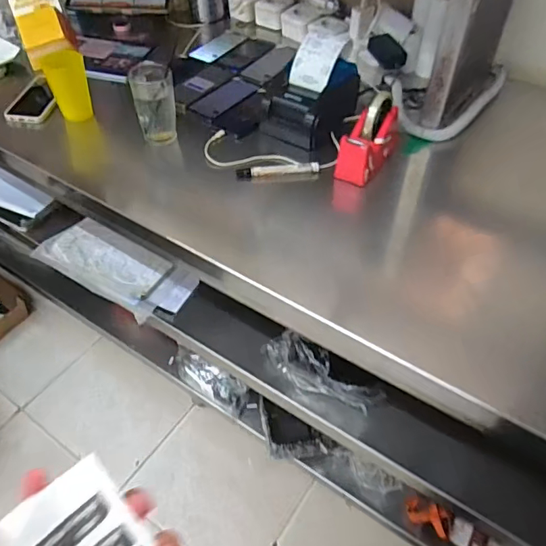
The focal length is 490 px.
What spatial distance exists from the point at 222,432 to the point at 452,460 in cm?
63.0

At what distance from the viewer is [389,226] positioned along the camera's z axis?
111.6 cm

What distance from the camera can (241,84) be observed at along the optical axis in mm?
1014

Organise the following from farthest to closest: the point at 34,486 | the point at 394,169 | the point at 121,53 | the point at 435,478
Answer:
the point at 34,486, the point at 121,53, the point at 394,169, the point at 435,478

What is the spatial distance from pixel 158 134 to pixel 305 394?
0.561 m

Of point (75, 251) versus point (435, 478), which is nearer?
point (435, 478)

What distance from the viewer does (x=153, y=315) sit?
3.375 feet

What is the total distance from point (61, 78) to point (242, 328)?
1.978 ft

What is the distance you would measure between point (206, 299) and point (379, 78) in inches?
23.47

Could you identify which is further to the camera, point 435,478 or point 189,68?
point 189,68

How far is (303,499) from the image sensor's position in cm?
120.1

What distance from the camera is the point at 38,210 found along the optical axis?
1168 millimetres

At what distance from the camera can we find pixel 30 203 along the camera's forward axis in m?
1.193

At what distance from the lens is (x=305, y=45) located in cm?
88.2

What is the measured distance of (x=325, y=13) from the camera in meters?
1.113

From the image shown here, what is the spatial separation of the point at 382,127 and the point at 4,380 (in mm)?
1240

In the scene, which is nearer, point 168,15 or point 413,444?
point 413,444

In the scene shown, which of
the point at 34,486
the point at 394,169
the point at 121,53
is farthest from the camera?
the point at 34,486

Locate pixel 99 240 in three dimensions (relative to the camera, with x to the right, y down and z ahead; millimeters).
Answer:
(-413, -78, 1161)

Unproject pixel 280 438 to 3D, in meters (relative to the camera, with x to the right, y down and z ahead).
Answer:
(0.015, 0.357, 1.047)

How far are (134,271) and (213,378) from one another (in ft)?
1.005

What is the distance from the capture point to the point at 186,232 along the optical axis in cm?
143.6

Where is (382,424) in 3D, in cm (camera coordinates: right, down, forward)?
(20.2, 27.9, 89.6)
